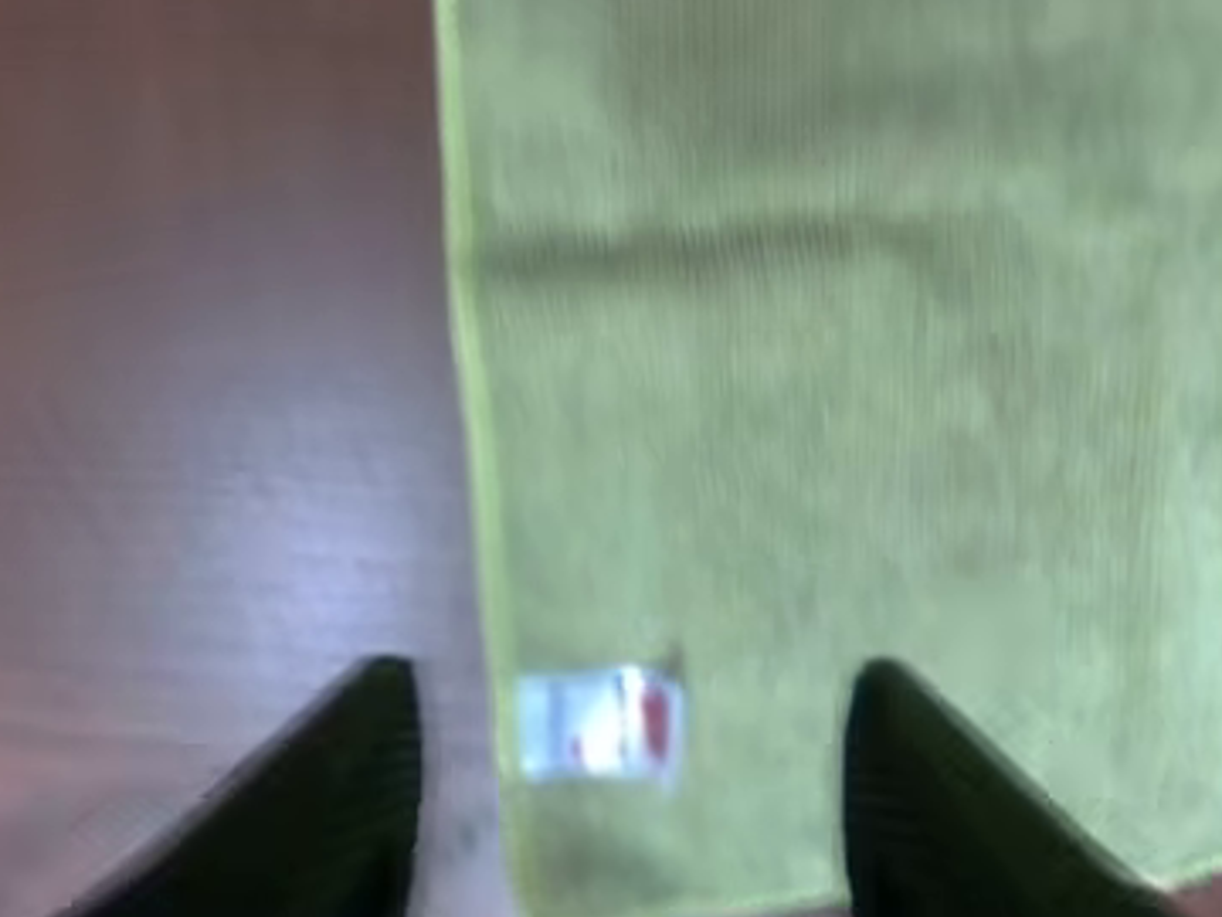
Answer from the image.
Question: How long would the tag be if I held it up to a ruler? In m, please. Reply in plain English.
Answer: Measured end to end, the tag is approximately 0.035 m.

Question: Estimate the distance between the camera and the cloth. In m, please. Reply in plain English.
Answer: From where the picture was taken, the cloth is about 0.213 m away.

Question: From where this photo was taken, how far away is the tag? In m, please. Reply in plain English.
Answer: The picture puts the tag at a depth of 0.231 m.

